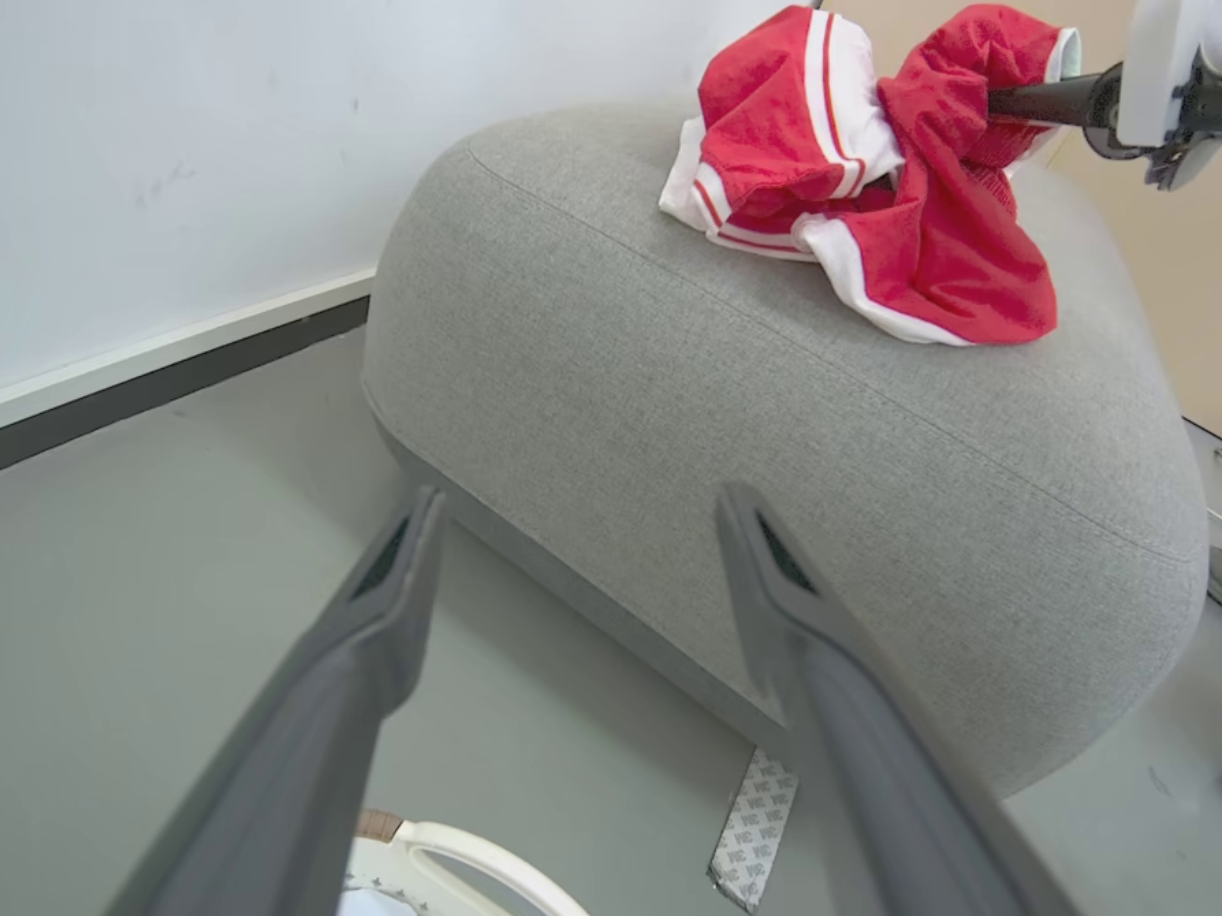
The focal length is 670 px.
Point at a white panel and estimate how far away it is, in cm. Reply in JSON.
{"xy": [859, 100], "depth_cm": 36.9}
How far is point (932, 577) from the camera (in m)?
0.35
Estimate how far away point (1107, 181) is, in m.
1.26
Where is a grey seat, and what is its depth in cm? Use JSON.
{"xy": [730, 384], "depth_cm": 37.4}
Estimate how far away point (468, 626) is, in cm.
54.9
